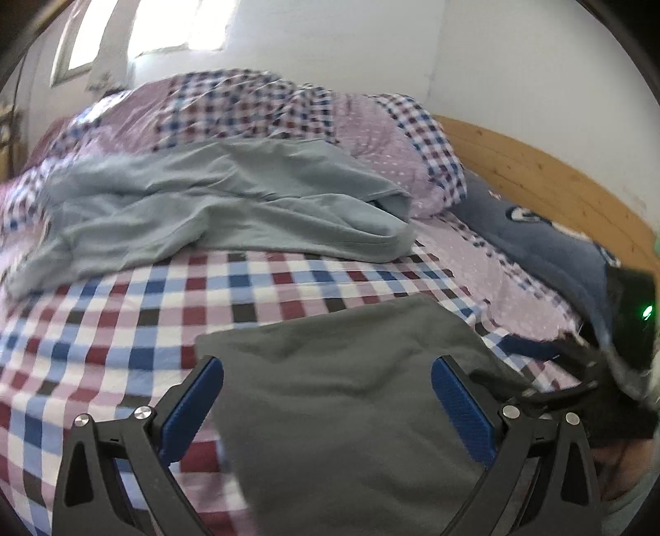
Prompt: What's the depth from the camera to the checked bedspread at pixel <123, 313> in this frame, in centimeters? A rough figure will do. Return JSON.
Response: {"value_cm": 20}

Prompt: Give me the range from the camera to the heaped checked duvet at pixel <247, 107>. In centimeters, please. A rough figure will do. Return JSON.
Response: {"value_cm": 58}

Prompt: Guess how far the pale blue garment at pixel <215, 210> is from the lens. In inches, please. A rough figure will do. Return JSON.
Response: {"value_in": 13}

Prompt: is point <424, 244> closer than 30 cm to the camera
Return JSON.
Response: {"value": false}

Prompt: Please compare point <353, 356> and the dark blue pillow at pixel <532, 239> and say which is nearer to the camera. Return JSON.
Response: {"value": "point <353, 356>"}

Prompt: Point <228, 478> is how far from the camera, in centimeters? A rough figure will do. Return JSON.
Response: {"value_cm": 11}

